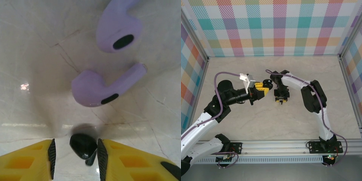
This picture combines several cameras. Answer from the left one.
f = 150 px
Operator: what in-plane offset gets the end effector aligned with the glossy black earbud at (83, 144) in the wrist cam view
Answer in mm.
Robot: Right 4mm, up 4mm.
Operator: From this vantage point, how far off is the glossy black earbud at (83, 144)? Answer in mm.
Robot: 90mm.
